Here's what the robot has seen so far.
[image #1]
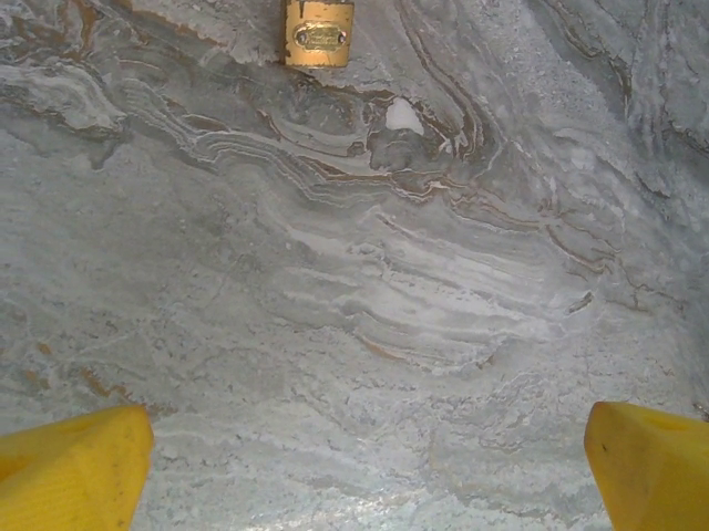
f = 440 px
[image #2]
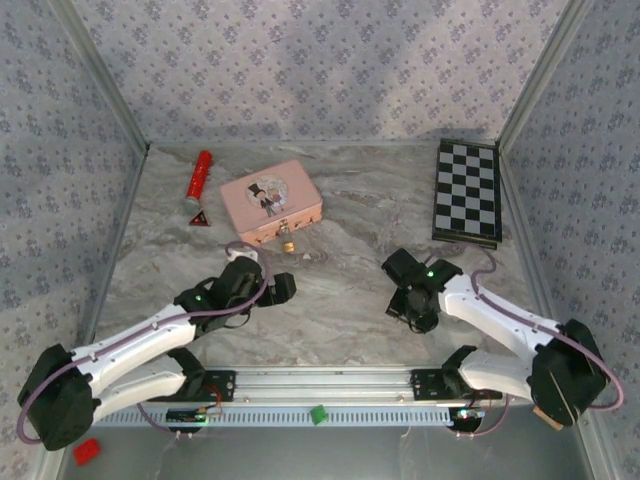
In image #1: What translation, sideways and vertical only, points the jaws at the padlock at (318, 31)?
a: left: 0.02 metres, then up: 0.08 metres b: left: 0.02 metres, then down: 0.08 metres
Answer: a
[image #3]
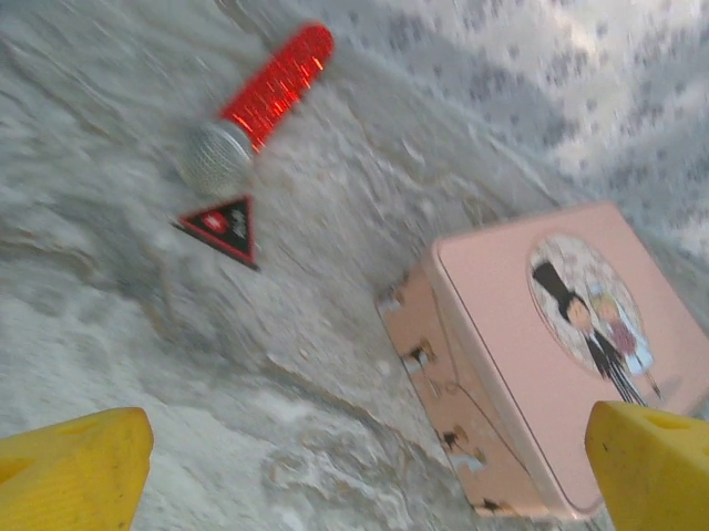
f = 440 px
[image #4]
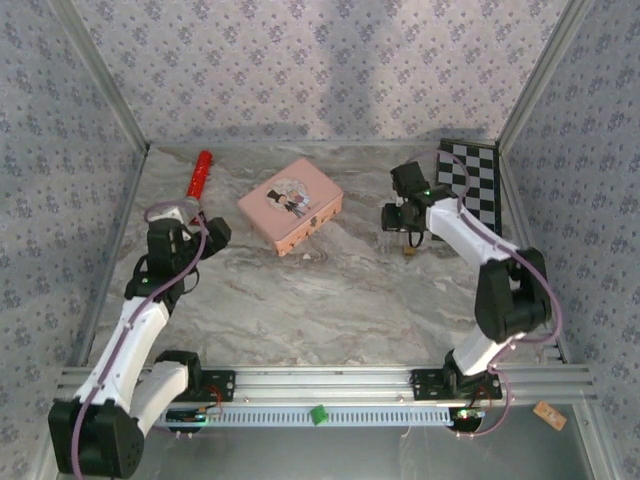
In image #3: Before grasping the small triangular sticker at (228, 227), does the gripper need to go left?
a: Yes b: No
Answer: a
